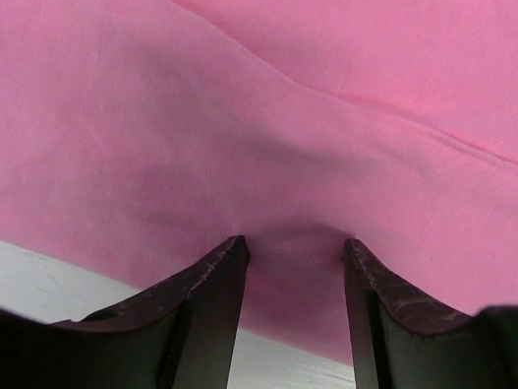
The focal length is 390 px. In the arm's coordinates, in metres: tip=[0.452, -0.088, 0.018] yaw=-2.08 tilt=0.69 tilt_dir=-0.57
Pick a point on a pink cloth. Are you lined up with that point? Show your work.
Pink cloth: pixel (431, 111)
Going straight down, the gripper lands at: (293, 245)
Error right in the picture: about 0.050 m
Error up in the picture: about 0.051 m
Picture right, in the arm's axes = (cos(yaw), sin(yaw)) = (cos(-2.08), sin(-2.08)) = (-0.487, -0.873)
Picture up, in the arm's axes = (-sin(yaw), cos(yaw)) = (0.873, -0.487)
Move = error right * picture right + error up * picture up = 0.050 * (-0.487, -0.873) + 0.051 * (0.873, -0.487) = (0.020, -0.068) m
Goal = tip + move = (0.452, -0.088) + (0.020, -0.068) = (0.472, -0.156) m
Distance to move = sqrt(0.020^2 + (-0.068)^2) = 0.071 m
Lined up (within 0.02 m)? 0.071 >= 0.02, so no
